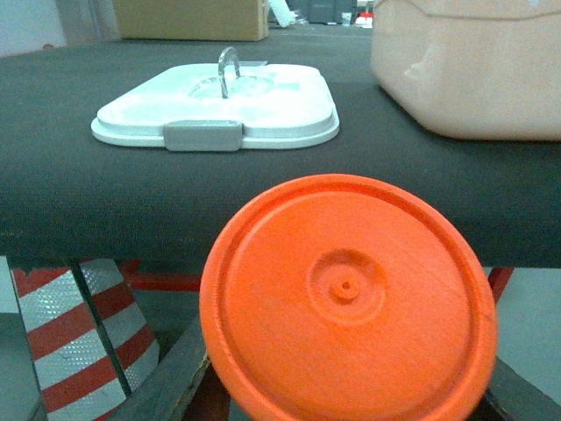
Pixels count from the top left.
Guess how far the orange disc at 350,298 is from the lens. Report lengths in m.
0.063 m.

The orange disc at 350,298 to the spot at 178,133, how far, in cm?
25.9 cm.

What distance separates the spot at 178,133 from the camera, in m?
0.288 m.

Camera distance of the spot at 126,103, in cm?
35.3 cm.

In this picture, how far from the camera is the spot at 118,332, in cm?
69.3 cm.

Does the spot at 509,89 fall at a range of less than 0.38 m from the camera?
Yes.

